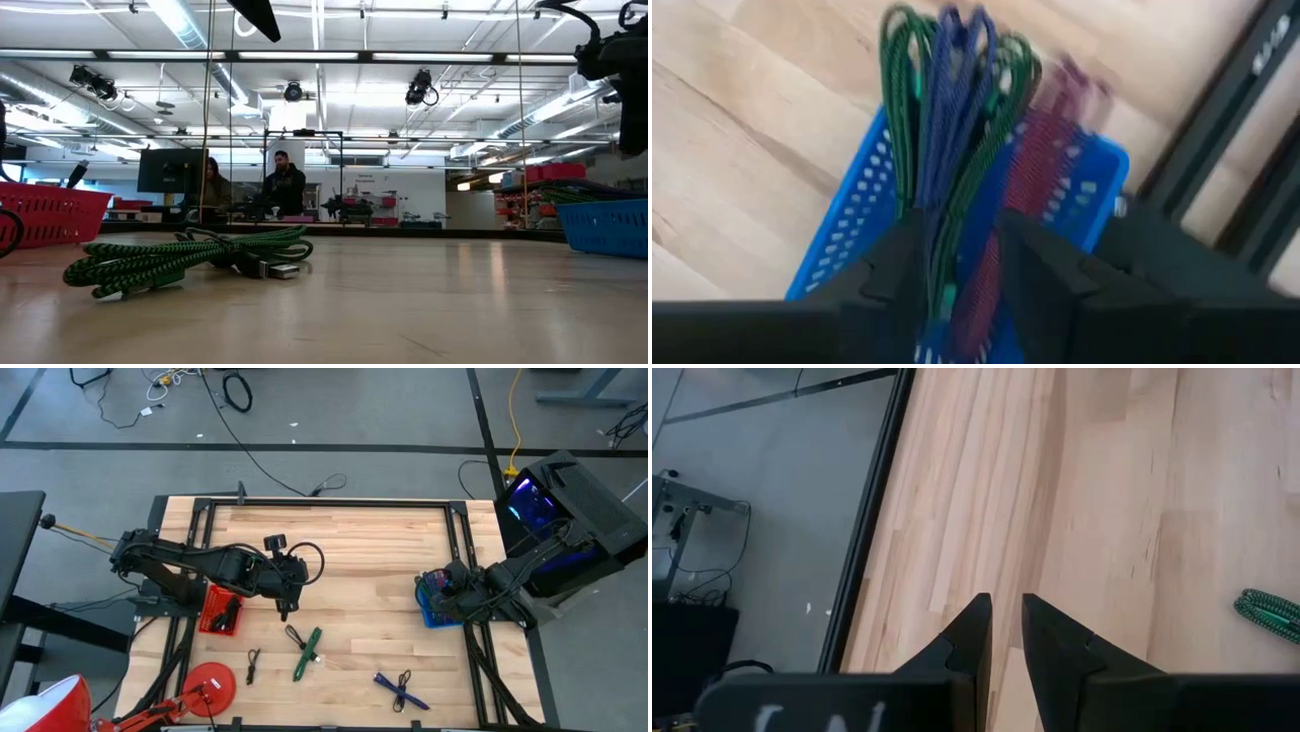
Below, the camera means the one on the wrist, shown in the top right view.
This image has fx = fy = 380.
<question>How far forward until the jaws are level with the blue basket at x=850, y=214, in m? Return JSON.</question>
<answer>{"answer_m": 0.066}</answer>
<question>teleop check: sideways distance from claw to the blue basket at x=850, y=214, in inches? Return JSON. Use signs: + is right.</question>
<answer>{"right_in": -1.9}</answer>
